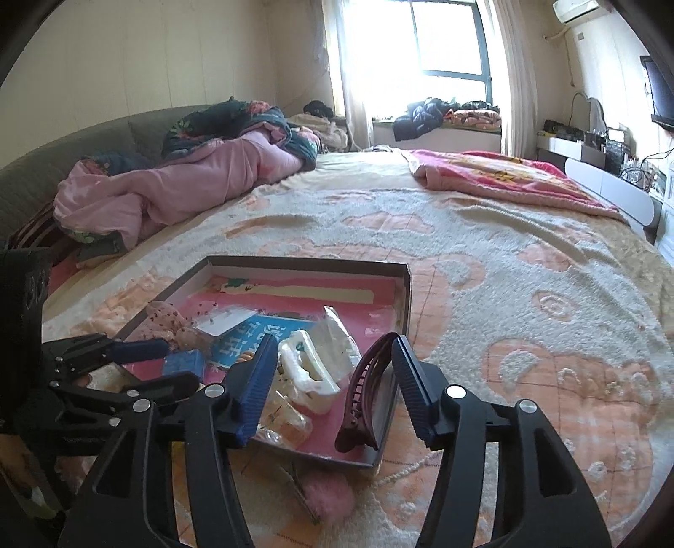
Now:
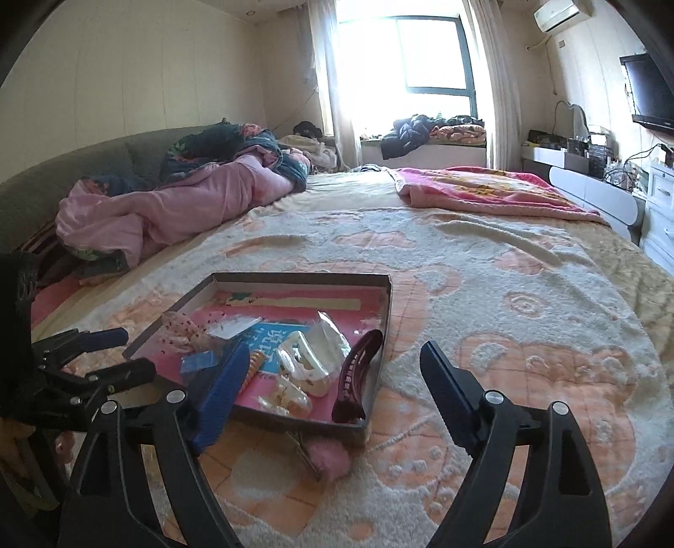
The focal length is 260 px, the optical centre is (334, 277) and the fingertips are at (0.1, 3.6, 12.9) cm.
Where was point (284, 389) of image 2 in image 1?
[278, 407]
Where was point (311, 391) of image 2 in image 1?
[311, 406]
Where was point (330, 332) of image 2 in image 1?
[336, 331]
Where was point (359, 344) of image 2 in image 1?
[373, 350]
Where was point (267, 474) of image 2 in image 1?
[255, 506]
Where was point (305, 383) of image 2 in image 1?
[306, 396]
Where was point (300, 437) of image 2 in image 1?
[294, 470]
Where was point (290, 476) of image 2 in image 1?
[282, 509]
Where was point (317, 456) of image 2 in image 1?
[315, 499]
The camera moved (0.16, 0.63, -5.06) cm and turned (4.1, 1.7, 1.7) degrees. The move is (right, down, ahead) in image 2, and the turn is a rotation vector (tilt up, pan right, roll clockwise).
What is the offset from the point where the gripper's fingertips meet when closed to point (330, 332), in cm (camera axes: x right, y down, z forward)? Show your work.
Match in image 1: (336, 331)
Lens distortion: small
With the camera's turn undone = (336, 331) rotated by (-4.1, -1.7, -1.7) degrees = (330, 351)
Shift in y = 351 - 332 = 19 px
Pixels from centre = 351 - 277 = 74 px
Depth = (focal length * move down - pixels from centre * move ahead) / shift = (260 * 0.63 - 74 * (-5.06)) / 19 = (163.8 - (-374.44)) / 19 = 538.24 / 19 = 28.3 cm
Right of the camera = (x - centre x) * depth / focal length = (330 - 334) * 28.3 / 260 = -0.4 cm
Down from the camera = (y - centre y) * depth / focal length = (332 - 277) * 28.3 / 260 = 6.0 cm
Offset = (right, down, depth) - fingertips = (-0.4, 6.0, 28.3) - (0.1, 3.6, 12.9) = (-0.5, 2.4, 15.4) cm
If I closed now, would that point be between the fingertips? no
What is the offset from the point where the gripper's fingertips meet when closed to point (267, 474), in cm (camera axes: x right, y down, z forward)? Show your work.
Match in image 1: (255, 506)
Lens distortion: too large to triangulate
Depth ≈ 15.1 cm
Right of the camera ≈ -5.1 cm
Down from the camera ≈ 15.2 cm
Offset = (right, down, depth) - fingertips = (-5.1, 15.2, 15.1) - (0.1, 3.6, 12.9) = (-5.2, 11.6, 2.2) cm
If I closed now, would that point be between the fingertips? no
